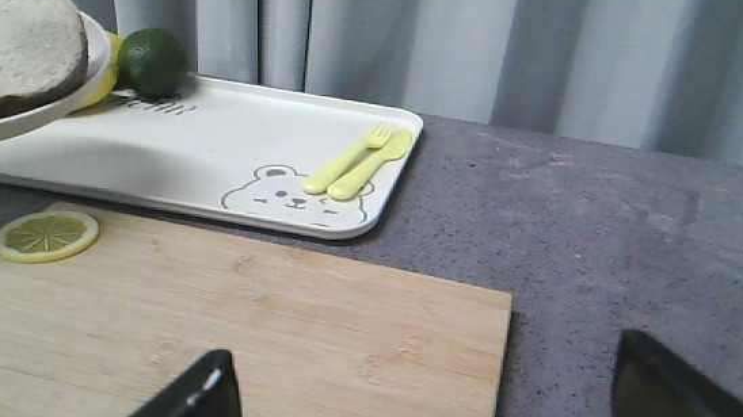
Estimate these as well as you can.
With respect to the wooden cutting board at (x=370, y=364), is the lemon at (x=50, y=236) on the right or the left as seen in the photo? left
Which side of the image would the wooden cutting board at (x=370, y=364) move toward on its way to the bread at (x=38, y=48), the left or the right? left
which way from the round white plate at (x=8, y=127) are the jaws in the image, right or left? right
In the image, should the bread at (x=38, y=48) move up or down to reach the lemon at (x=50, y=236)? down
